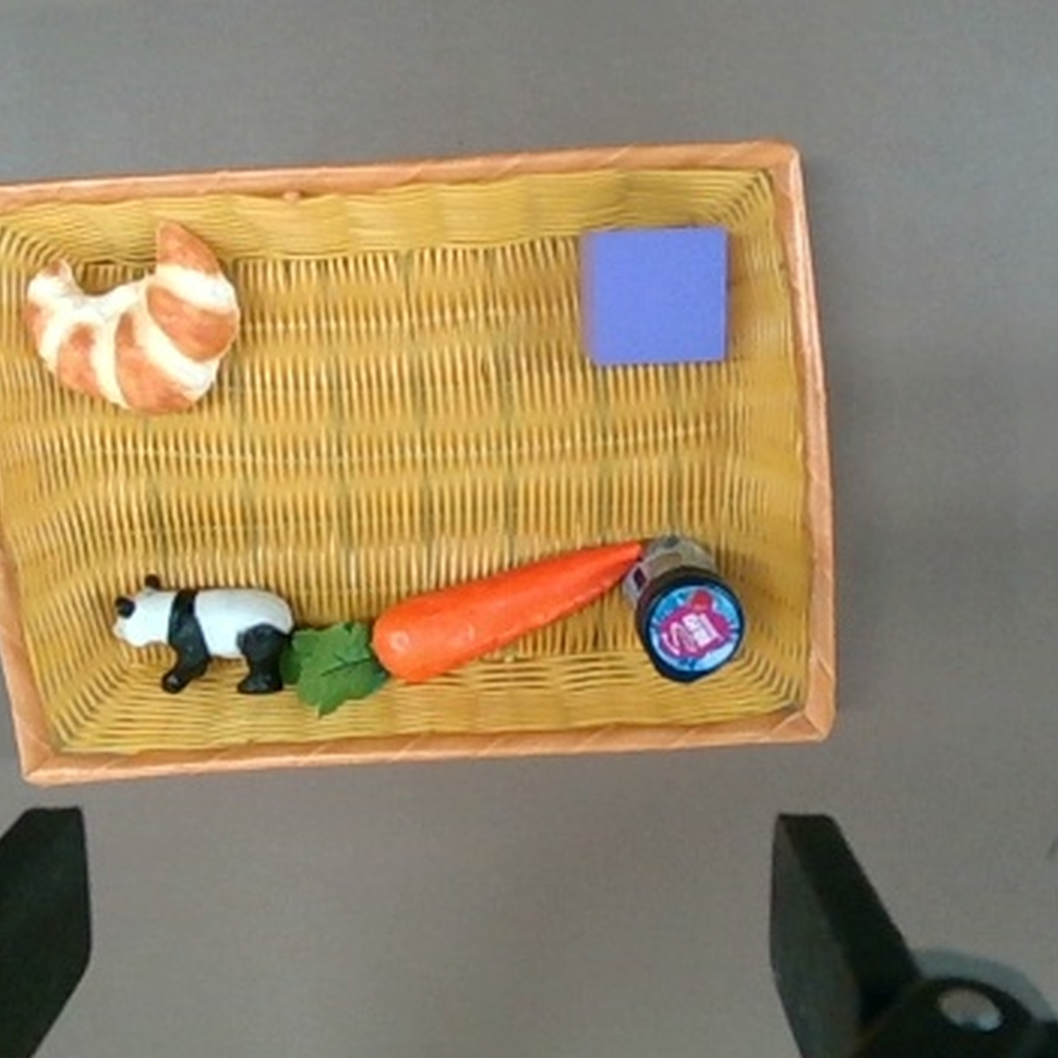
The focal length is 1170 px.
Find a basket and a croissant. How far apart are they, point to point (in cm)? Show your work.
Basket: at (410, 428), depth ≈ 60.0 cm
Croissant: at (142, 347), depth ≈ 54.7 cm
Gap across the image ≈ 12.7 cm
Depth gap = 60.0 - 54.7 = 5.3 cm
Distance = √(gap across the image² + depth gap²) = √(12.7² + 5.3²) = 13.8 cm
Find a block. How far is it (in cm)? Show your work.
Pixel: (650, 281)
Opposite edges: (581, 298), (725, 293)
Size in pixels = √((725 - 581)² + (298 - 293)²) = 144 px
Real size ≈ 6.5 cm
Depth = focal length × real size / size in pixels = 1170 × 6.5 / 144 = 52.8 cm
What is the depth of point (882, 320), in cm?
60.0
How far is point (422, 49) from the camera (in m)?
0.580
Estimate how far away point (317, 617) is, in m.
0.611
